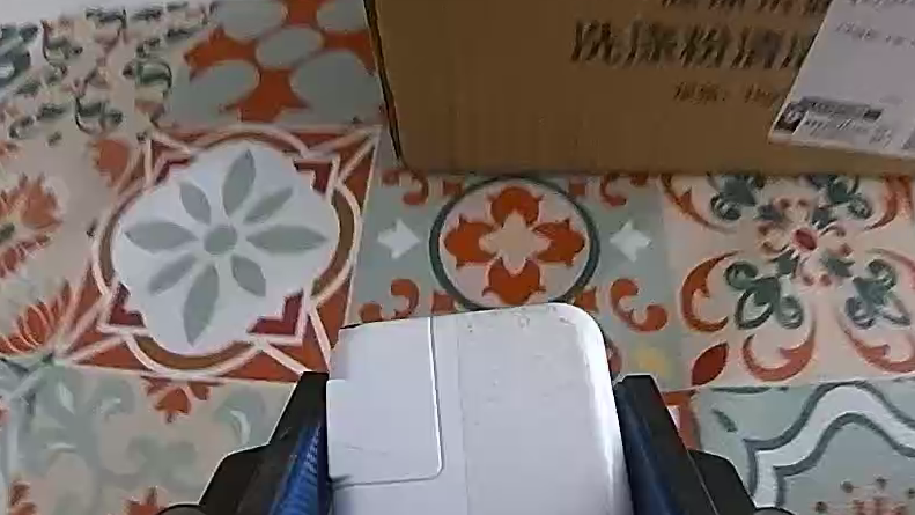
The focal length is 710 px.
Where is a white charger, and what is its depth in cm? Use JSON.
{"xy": [479, 447], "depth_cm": 9.8}
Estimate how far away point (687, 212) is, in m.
0.221
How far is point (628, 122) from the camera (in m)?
0.209
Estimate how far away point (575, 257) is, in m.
0.211
